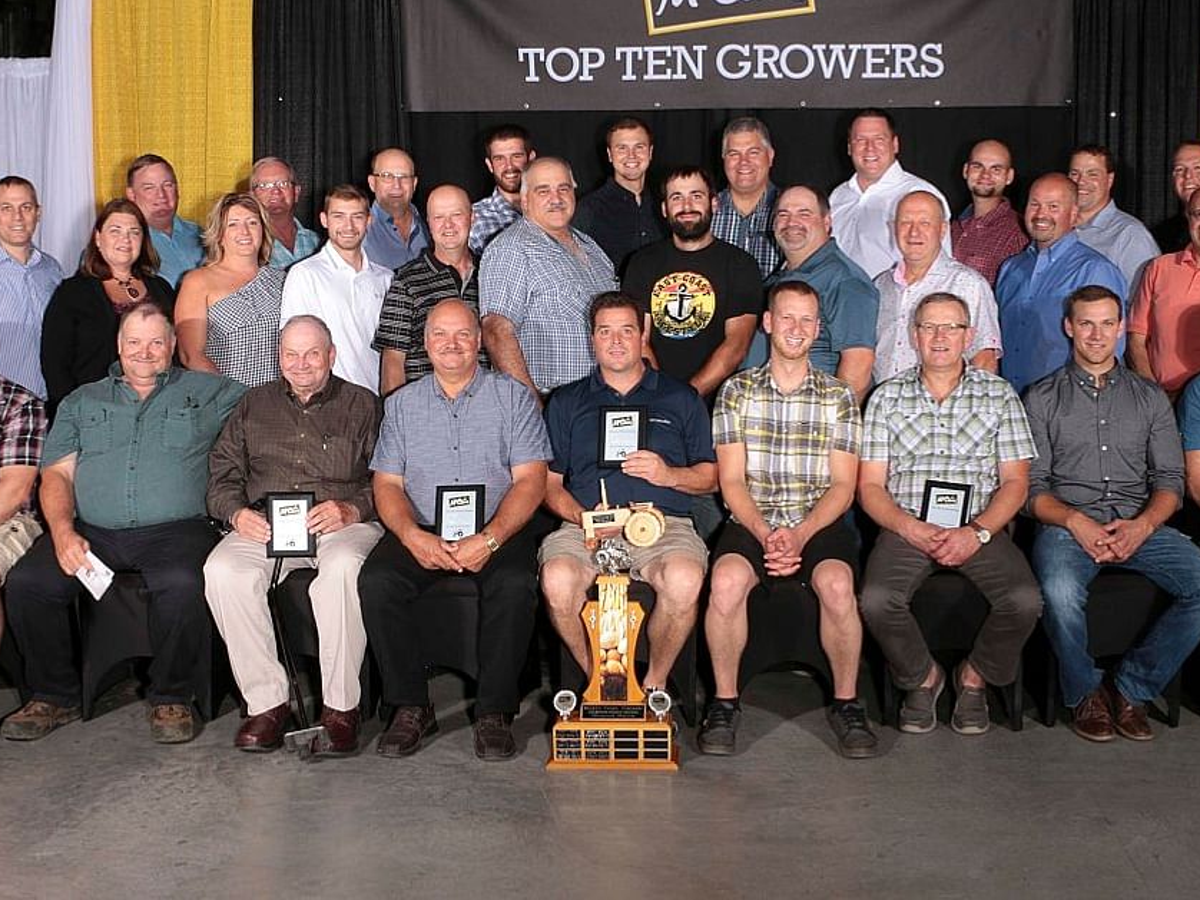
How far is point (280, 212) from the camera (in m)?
5.01
